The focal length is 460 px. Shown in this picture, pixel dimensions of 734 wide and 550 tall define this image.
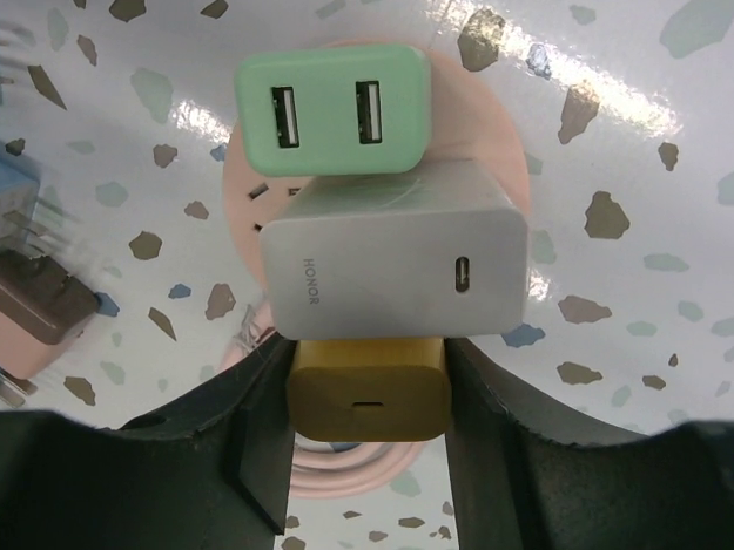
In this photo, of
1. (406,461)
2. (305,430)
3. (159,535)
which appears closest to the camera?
(159,535)

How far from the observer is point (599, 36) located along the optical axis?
0.147 meters

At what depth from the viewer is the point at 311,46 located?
16.0 cm

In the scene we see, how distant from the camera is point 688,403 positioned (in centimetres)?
19.4

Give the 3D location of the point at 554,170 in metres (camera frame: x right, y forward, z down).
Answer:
(0.068, 0.165, -0.038)

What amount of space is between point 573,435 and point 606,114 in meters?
0.131

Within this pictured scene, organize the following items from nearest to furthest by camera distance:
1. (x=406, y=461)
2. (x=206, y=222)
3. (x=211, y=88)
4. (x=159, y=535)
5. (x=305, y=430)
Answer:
(x=159, y=535) → (x=305, y=430) → (x=211, y=88) → (x=206, y=222) → (x=406, y=461)

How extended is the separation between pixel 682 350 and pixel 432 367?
0.137 m

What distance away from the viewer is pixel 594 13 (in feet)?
0.475

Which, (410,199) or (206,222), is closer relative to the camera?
(410,199)

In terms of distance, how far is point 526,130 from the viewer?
0.161 metres

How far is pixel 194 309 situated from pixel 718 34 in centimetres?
21.9

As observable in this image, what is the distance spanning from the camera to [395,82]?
0.303ft

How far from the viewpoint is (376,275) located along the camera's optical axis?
0.097 m

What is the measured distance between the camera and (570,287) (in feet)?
0.595

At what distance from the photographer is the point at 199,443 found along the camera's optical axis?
6.1cm

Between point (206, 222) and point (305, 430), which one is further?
point (206, 222)

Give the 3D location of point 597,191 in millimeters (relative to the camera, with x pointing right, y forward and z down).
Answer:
(84, 166, -30)

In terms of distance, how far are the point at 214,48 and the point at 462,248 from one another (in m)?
0.128

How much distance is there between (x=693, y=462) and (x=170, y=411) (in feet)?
0.249

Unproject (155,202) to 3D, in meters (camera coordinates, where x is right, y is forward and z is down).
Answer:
(-0.087, 0.192, -0.030)

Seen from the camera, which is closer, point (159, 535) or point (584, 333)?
point (159, 535)
